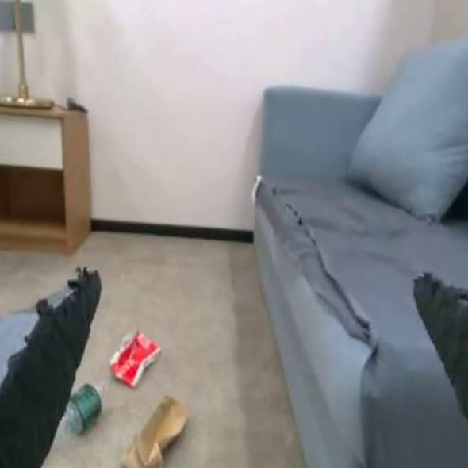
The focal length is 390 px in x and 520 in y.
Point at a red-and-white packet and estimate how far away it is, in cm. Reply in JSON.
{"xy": [138, 351], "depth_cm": 103.1}
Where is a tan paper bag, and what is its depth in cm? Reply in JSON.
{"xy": [143, 457], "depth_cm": 70.9}
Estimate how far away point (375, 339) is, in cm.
50.2
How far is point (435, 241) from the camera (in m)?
0.94
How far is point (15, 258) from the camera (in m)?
1.55
